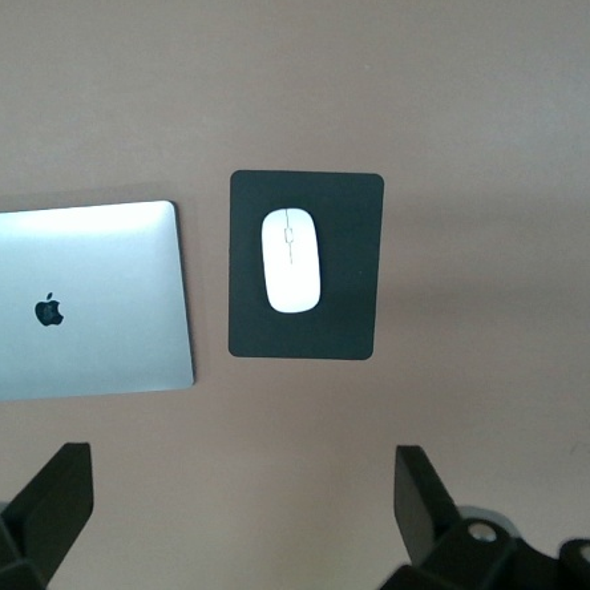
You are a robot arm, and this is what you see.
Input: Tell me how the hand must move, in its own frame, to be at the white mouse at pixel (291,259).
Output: Right by 0.027 metres, up by 0.047 metres, forward by 0.380 metres.
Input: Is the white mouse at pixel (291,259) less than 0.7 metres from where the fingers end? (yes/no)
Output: Yes.
